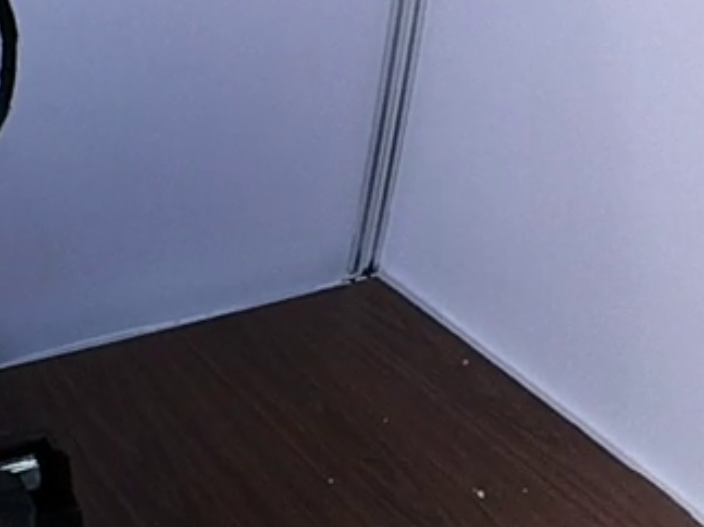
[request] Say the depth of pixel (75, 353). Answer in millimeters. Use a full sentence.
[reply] In camera coordinates, pixel (75, 353) has a depth of 733 mm.
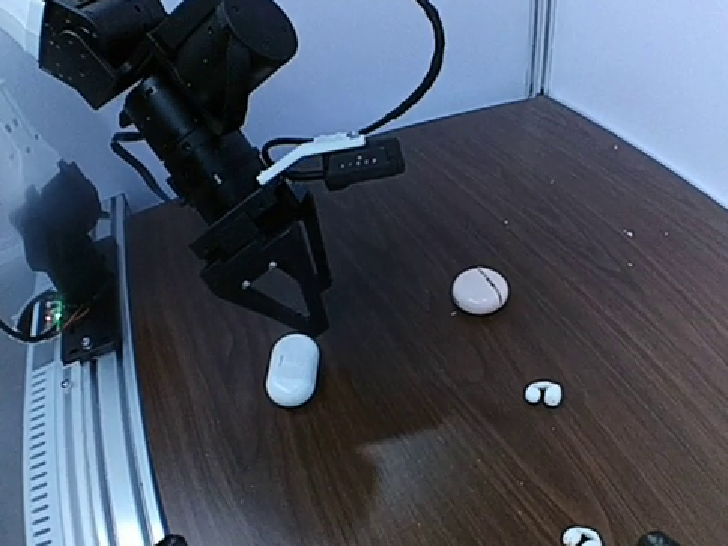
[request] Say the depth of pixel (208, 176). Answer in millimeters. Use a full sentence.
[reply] In camera coordinates, pixel (208, 176) has a depth of 311 mm.
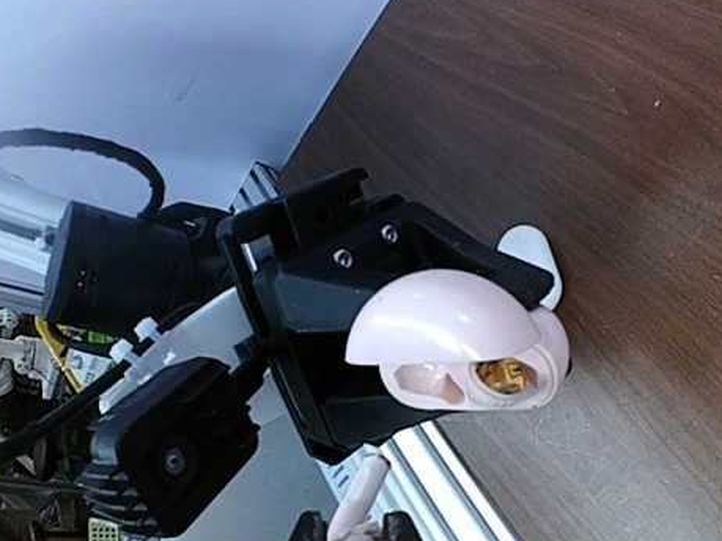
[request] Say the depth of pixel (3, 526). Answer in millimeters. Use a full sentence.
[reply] In camera coordinates, pixel (3, 526) has a depth of 2082 mm.
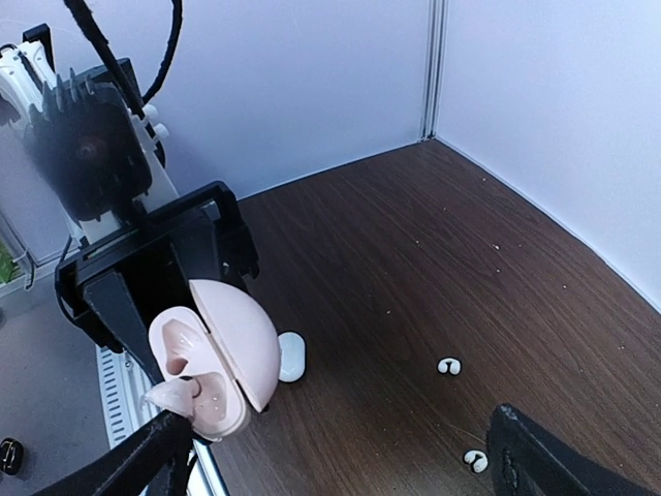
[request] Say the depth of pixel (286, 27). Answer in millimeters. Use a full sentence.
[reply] In camera coordinates, pixel (286, 27) has a depth of 562 mm.
